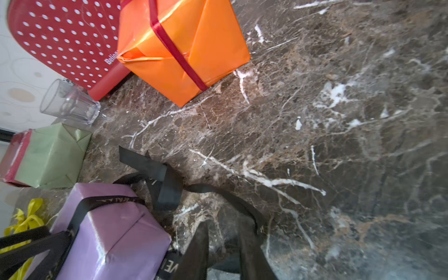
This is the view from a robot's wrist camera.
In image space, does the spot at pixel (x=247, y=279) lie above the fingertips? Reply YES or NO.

NO.

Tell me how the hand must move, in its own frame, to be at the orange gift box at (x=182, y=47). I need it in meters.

Move 0.049 meters left, 0.095 meters up and 0.145 meters forward.

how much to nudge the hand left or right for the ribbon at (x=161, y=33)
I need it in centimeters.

Roughly 6.8 centimeters left for the ribbon at (x=161, y=33).

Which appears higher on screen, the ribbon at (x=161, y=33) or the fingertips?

The ribbon at (x=161, y=33) is higher in the image.

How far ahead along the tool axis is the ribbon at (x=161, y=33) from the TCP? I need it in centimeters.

Approximately 13.3 centimeters.

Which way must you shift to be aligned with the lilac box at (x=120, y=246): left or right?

Left, I think.

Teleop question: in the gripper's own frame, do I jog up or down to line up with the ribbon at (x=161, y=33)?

For pointing at the ribbon at (x=161, y=33), the required vertical shift in the gripper's own frame is up.

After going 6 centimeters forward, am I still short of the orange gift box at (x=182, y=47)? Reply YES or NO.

YES.

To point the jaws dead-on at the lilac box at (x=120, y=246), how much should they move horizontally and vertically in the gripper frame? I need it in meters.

The in-plane displacement from the gripper axis to the lilac box at (x=120, y=246) amounts to 0.100 meters left and 0.067 meters down.

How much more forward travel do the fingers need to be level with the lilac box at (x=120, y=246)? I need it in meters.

Something like 0.029 meters.

